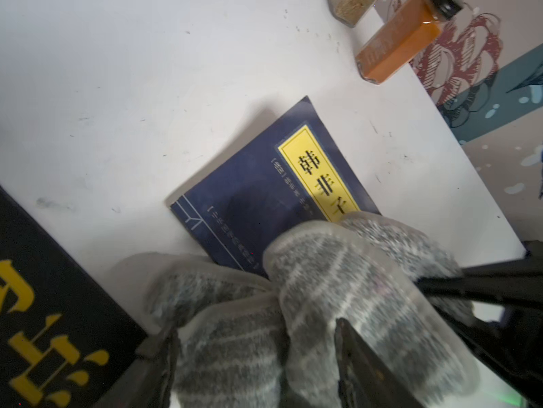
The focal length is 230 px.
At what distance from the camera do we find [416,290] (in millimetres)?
110

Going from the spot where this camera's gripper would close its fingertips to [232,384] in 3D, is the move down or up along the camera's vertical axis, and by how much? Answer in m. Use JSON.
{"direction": "down", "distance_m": 0.028}

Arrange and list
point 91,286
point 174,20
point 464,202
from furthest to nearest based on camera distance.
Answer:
point 464,202 > point 174,20 > point 91,286

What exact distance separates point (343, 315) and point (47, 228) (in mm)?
150

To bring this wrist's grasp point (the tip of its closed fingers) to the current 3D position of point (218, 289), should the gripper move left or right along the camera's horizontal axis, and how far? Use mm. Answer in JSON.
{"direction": "left", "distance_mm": 24}

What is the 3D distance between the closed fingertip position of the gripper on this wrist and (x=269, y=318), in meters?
0.024

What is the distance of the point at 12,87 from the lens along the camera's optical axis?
11.4cm

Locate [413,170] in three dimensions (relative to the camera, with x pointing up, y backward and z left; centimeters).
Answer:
(4.2, -32.3, -19.1)

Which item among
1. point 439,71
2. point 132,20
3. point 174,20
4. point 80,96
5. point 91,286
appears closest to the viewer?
point 91,286

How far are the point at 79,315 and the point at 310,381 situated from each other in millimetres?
105

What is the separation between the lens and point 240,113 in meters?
0.192

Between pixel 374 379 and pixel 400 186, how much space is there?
26.8 centimetres

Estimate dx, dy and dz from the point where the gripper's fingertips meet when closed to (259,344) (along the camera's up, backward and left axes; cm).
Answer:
(-1.4, -1.5, -0.1)

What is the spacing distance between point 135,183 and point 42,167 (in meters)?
0.045

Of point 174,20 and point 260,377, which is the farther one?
point 174,20

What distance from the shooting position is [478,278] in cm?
14.6

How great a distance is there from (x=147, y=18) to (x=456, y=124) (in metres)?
0.580

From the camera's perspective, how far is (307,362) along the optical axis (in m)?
0.102

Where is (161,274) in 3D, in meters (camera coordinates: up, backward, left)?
(-0.037, -0.122, 0.061)

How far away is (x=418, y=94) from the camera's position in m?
0.422

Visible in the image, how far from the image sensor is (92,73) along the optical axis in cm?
13.6

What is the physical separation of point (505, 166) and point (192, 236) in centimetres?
60.4

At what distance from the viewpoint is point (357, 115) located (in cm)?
29.3

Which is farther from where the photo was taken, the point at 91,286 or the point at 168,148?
the point at 168,148

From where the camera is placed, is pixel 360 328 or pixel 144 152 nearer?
pixel 360 328

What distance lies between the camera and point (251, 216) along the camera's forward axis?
6.29 inches

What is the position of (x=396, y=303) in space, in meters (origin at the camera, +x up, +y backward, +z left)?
(-0.042, -0.107, -0.055)
